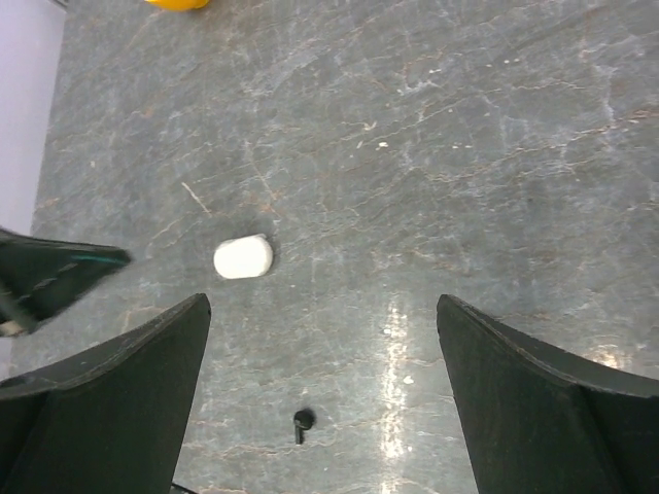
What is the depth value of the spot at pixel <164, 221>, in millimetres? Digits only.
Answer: 490
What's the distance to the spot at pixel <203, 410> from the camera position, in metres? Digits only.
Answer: 0.420
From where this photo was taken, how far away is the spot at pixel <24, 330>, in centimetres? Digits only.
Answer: 27.5
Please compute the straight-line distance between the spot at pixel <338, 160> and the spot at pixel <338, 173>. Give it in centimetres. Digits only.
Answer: 1.3
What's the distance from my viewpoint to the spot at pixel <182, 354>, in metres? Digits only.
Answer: 0.122
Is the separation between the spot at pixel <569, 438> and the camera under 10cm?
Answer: Yes.
